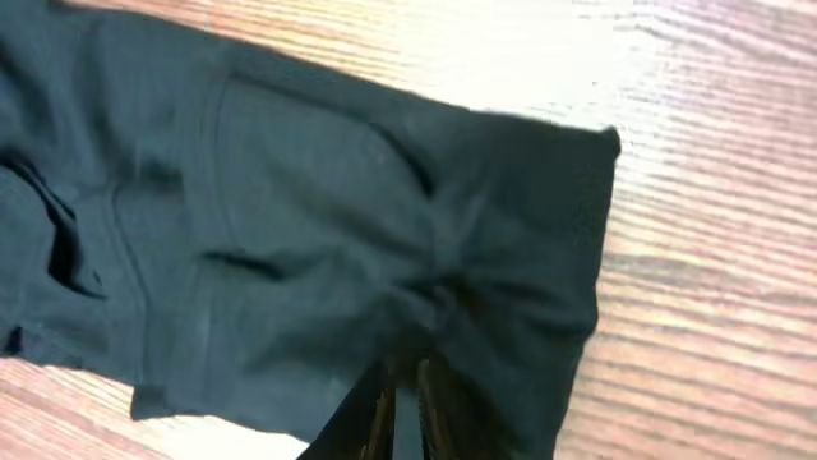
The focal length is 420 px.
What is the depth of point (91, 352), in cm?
22.1
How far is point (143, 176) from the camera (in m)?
0.204
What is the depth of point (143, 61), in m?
0.201
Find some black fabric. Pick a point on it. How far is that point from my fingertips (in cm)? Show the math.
Where the fingertips would meet: pixel (403, 380), depth ≈ 9.5 cm
Black fabric: pixel (278, 222), depth ≈ 19.1 cm
Ahead = object depth - fingertip depth = 19.1 - 9.5 = 9.6 cm
Right of the fingertips ≈ -5.8 cm
Down from the fingertips ≈ -3.7 cm
Straight-line distance = √(ahead² + right² + down²) = √(9.6² + (-5.8)² + (-3.7)²) = 11.8 cm
